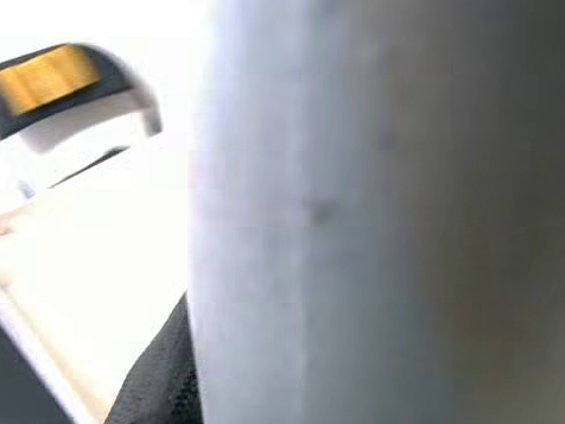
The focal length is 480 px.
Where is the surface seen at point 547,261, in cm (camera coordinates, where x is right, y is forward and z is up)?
(2.7, 4.8, -0.5)

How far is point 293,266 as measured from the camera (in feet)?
0.165

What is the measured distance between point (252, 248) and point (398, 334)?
1.8cm

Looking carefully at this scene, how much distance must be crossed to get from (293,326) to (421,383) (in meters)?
0.015

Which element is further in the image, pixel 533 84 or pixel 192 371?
pixel 192 371

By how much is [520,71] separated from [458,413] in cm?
3.7

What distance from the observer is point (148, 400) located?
0.204ft

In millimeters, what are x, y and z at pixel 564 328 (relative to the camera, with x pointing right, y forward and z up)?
(31, 52, -13)

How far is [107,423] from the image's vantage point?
0.215ft

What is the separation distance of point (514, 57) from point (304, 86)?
1.9cm

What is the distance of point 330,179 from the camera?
0.047 m

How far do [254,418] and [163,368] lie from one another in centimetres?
1.4

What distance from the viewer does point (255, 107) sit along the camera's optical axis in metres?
0.047

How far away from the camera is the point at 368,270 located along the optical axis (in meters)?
0.048

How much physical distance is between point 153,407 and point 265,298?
0.022m

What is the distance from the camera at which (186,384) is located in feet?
0.207

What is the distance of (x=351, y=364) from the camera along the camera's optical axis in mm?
52

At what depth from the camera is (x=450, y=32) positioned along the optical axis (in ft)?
0.135

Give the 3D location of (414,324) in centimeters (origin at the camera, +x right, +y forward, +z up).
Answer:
(1.4, 4.9, -1.2)
